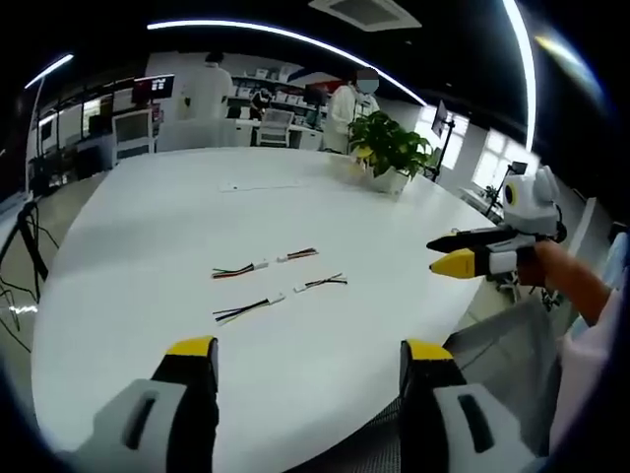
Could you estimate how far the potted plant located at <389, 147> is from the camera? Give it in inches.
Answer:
around 26.9 in
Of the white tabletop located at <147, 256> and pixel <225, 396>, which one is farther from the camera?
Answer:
the white tabletop located at <147, 256>
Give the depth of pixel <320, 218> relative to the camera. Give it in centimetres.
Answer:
around 50.4 cm
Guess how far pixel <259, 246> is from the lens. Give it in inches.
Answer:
around 14.2 in
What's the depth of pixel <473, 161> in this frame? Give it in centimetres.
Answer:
around 374.2 cm
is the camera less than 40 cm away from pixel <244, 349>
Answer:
yes
